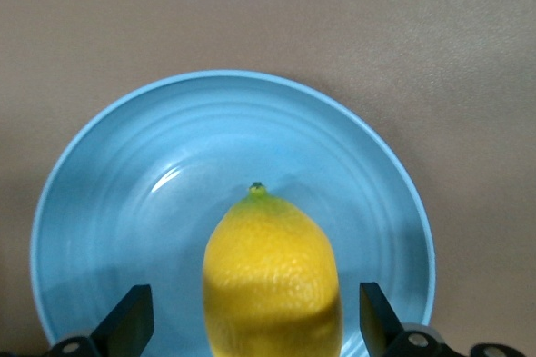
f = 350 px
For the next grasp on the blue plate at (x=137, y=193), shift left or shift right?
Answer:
left
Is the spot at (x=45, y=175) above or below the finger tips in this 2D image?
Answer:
above
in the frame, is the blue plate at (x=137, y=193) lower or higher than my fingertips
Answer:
higher
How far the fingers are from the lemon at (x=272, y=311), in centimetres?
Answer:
4.0
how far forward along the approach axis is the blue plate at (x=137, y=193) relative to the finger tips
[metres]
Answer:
0.023
